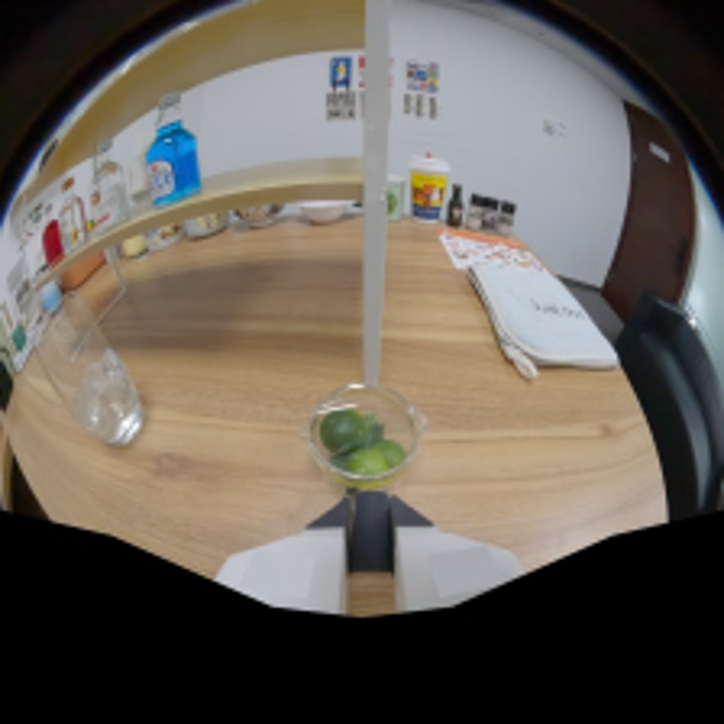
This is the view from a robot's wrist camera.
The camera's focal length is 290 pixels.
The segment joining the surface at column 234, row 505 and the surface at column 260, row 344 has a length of 0.161 meters.
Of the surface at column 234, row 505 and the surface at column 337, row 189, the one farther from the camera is the surface at column 234, row 505.
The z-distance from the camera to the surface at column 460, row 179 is 1.528 meters.
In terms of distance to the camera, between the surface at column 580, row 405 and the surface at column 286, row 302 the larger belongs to the surface at column 286, row 302.
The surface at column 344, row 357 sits 0.258 meters from the camera.
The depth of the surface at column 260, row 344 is 0.271 meters.
